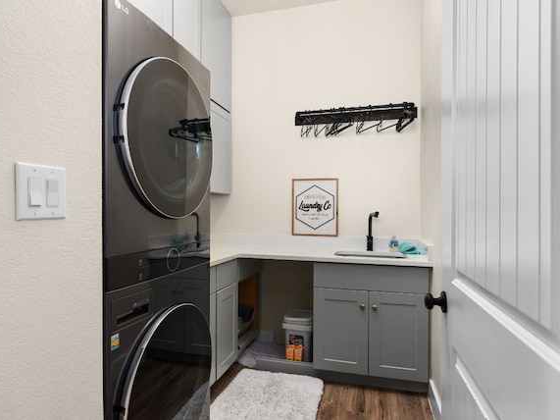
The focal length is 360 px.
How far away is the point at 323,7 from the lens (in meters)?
3.06

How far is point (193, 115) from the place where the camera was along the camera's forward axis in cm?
142

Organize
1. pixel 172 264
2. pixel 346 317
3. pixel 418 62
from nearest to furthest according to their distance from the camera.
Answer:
pixel 172 264
pixel 346 317
pixel 418 62

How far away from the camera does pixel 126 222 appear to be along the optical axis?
41.0 inches

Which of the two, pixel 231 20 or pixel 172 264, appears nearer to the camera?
pixel 172 264

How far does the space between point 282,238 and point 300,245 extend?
0.55 ft

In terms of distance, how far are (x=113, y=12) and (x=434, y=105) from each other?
177 cm

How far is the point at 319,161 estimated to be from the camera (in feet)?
10.1

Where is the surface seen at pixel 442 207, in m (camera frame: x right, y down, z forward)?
(0.47, -0.01, 1.06)

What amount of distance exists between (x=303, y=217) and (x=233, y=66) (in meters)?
1.51

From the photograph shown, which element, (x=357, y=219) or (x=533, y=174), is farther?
(x=357, y=219)

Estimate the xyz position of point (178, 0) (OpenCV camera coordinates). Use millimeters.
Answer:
(-609, -1260, 2161)

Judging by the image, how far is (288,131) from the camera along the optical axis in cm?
314

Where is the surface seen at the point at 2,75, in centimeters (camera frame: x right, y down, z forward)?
(-56, -27, 71)

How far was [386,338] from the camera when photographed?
7.57 feet

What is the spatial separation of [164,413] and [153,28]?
1282 millimetres

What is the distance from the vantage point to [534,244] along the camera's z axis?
1.62 ft

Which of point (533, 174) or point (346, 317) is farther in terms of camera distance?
point (346, 317)

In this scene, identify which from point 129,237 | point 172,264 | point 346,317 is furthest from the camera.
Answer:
point 346,317

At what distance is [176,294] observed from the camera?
130 centimetres

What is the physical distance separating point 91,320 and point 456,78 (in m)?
1.12

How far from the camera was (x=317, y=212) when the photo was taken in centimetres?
306

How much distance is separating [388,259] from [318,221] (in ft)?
2.80
